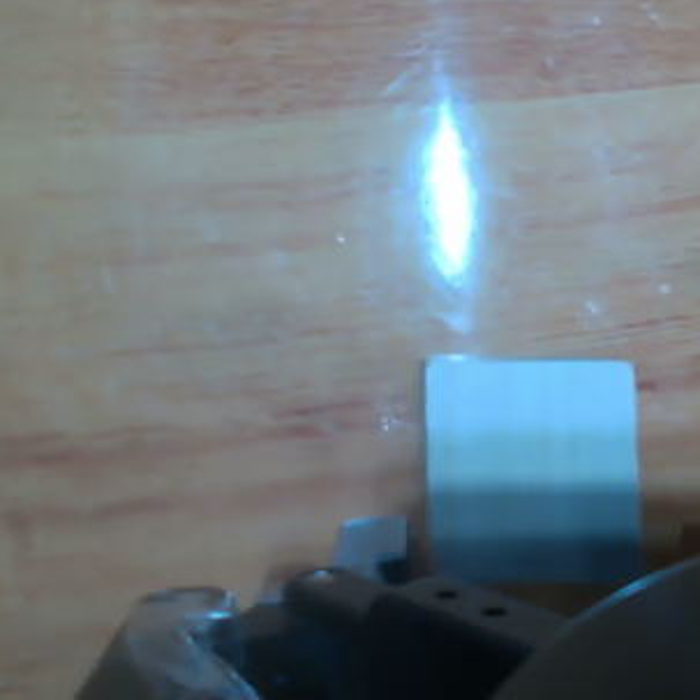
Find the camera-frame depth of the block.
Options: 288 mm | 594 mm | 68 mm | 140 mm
288 mm

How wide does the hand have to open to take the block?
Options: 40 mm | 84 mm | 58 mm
58 mm

